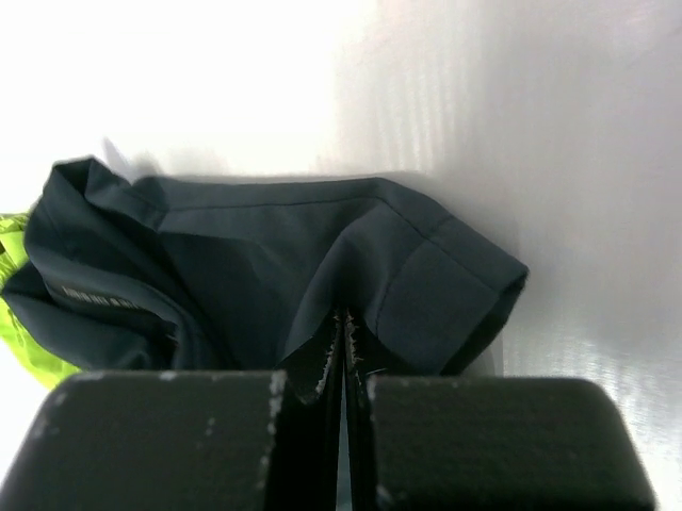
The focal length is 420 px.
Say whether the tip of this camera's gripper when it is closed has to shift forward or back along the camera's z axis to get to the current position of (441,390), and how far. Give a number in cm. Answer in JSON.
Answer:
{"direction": "back", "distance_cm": 11.6}

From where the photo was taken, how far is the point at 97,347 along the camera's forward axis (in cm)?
18.8

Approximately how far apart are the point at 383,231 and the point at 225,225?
6.7 cm

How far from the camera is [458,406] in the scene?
33mm

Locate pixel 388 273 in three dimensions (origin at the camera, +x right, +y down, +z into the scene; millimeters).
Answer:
(13, 8, 129)

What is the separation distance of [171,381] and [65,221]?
0.608ft

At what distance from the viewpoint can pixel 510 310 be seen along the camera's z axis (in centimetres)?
12.3

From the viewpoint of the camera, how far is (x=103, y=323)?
0.631ft

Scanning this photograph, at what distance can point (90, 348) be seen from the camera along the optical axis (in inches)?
7.40

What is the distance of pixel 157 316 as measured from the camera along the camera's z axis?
0.19 meters

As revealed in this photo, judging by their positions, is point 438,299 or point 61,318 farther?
point 61,318

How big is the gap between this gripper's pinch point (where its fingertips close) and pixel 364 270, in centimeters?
1.9

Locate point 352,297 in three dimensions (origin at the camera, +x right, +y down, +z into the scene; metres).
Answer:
(0.002, 0.017, 0.141)

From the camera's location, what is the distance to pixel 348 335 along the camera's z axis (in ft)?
0.36

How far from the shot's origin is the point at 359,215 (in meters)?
0.14

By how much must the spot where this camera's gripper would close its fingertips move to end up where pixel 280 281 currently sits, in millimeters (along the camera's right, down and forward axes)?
(-24, -3, 13)

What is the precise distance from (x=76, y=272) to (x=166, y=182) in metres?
0.06

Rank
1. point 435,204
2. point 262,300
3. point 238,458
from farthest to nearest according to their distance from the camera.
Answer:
point 262,300 → point 435,204 → point 238,458

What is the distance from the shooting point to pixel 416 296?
127 mm

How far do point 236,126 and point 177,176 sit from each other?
2.00 inches

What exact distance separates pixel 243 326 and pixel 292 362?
9.4cm

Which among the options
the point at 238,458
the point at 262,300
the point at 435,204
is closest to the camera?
the point at 238,458

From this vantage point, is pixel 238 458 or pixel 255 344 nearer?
pixel 238 458

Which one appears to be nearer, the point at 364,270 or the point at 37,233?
the point at 364,270

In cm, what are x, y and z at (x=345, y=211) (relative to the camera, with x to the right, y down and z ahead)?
(0.0, -1.2, 14.0)

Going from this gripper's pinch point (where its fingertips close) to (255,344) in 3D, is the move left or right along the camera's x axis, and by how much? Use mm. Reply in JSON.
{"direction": "left", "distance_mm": 38}
